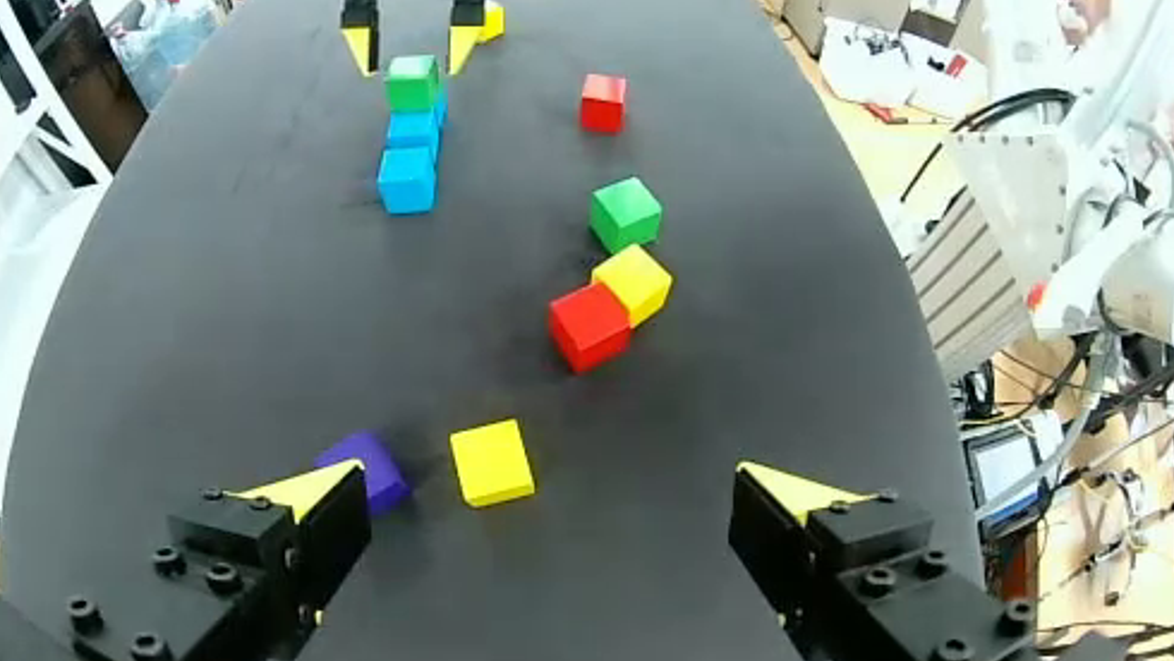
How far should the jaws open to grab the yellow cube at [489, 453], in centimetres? Close to 3.0 cm.
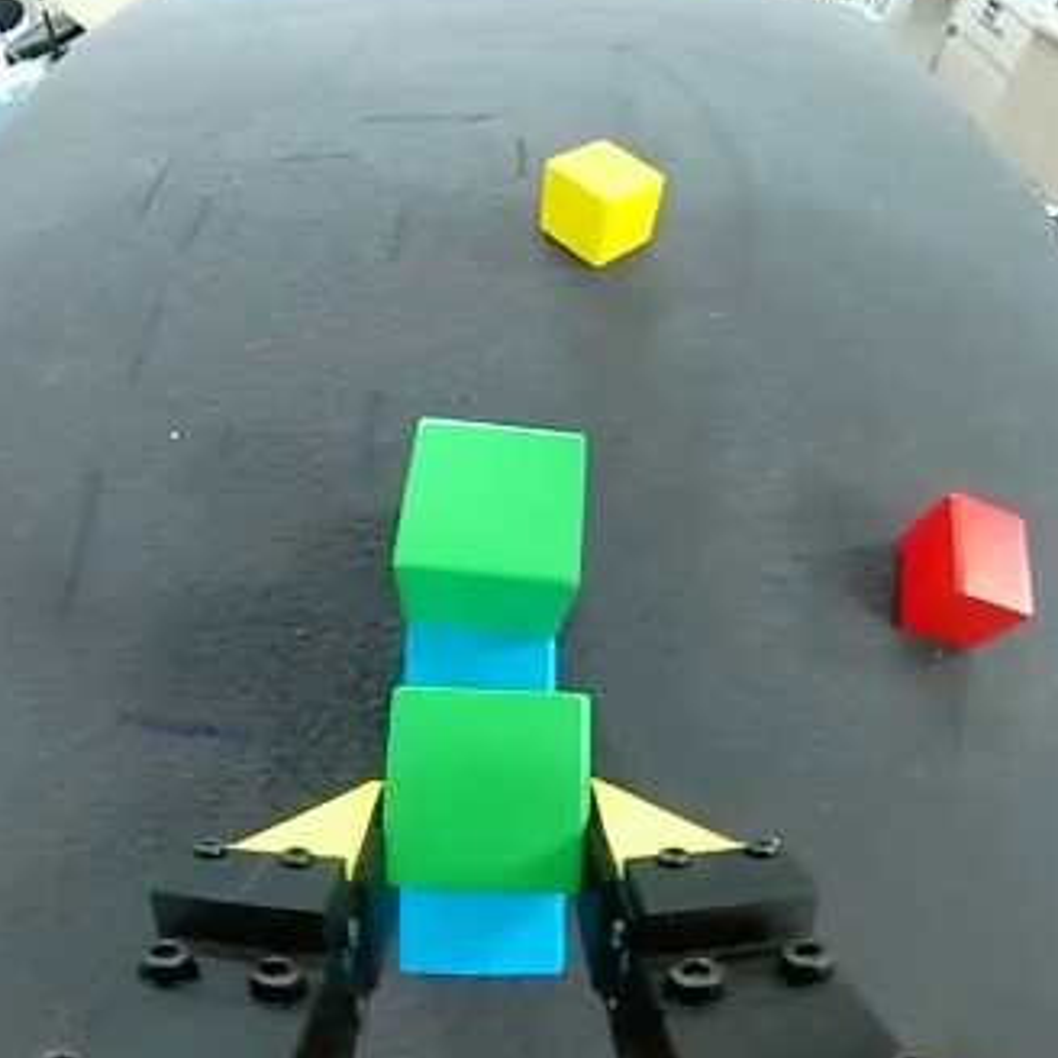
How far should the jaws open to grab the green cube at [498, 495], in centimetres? Close to 3.0 cm.
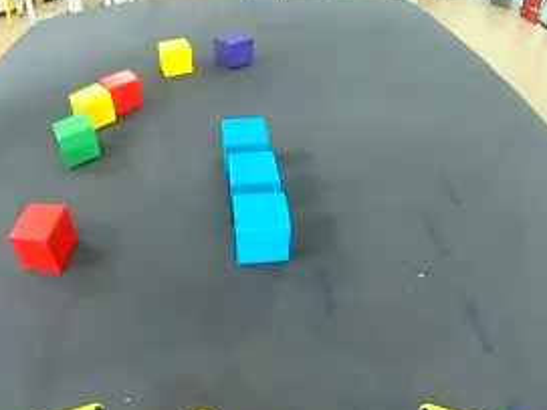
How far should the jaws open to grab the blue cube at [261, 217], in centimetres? Close to 2.9 cm.
